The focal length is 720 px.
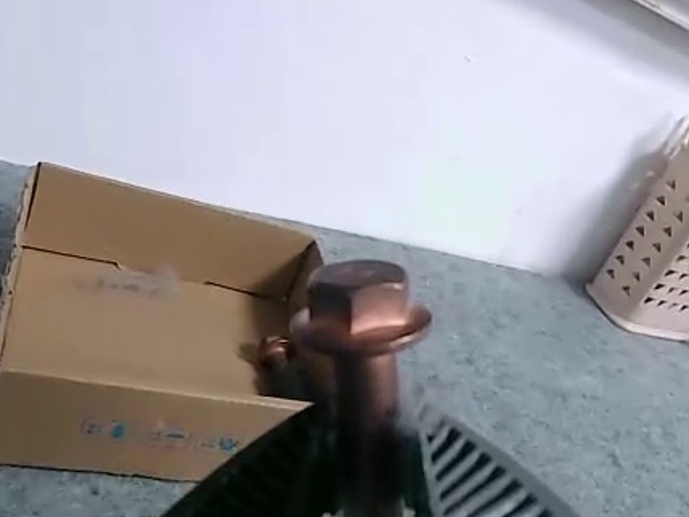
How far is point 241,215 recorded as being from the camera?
410mm

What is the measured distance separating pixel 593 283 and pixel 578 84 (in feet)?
0.62

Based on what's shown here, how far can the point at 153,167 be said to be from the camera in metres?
0.49

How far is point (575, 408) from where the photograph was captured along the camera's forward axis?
478 millimetres

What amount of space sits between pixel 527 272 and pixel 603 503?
0.28 metres

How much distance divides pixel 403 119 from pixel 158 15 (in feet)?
0.59

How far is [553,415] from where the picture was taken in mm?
461

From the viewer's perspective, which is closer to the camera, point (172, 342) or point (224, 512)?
point (224, 512)

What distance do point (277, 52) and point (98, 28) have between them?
10.5 cm

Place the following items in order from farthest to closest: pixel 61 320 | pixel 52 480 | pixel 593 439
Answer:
pixel 593 439
pixel 61 320
pixel 52 480

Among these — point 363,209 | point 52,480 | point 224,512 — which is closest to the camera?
point 224,512

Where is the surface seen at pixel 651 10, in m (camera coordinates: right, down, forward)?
(0.227, -0.183, 0.539)

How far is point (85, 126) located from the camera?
1.519ft

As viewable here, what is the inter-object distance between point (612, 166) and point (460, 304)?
0.20 m

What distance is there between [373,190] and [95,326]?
259 millimetres

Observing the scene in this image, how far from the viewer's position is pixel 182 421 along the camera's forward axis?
0.28 meters

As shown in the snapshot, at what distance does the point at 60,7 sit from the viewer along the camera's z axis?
42.2 centimetres

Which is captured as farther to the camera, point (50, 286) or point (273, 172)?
point (273, 172)

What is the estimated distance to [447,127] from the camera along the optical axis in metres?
0.55

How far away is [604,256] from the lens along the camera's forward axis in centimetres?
67.9

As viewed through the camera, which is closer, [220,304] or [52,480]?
[52,480]

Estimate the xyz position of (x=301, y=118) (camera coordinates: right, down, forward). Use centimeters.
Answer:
(-2.9, -9.6, 50.7)

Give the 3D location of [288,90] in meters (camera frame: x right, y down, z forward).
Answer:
(-0.037, -0.111, 0.493)
